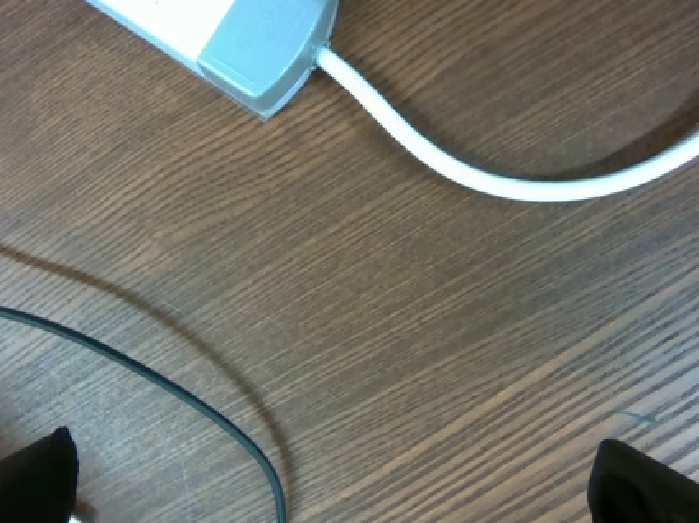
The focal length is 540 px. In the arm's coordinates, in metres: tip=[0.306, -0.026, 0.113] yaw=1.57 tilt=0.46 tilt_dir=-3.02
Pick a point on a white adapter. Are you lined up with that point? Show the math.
White adapter: at (237, 23)
Where the gripper would land: (352, 362)
Gap right in the picture ~ -0.043 m
Gap up in the picture ~ 0.128 m
Picture right, in the arm's axes = (cos(yaw), sin(yaw)) = (cos(1.57), sin(1.57)) = (0.001, 1.000)
Picture up, in the arm's axes = (-sin(yaw), cos(yaw)) = (-1.000, 0.001)
Move = gap right * picture right + gap up * picture up = -0.043 * (0.001, 1.000) + 0.128 * (-1.000, 0.001) = (-0.128, -0.043) m
Target = tip + move = (0.306, -0.026) + (-0.128, -0.043) = (0.178, -0.069) m
Distance to move = sqrt((-0.128)**2 + (-0.043)**2) = 0.135 m
Lined up (within 0.02 m)? 0.135 >= 0.02, so no
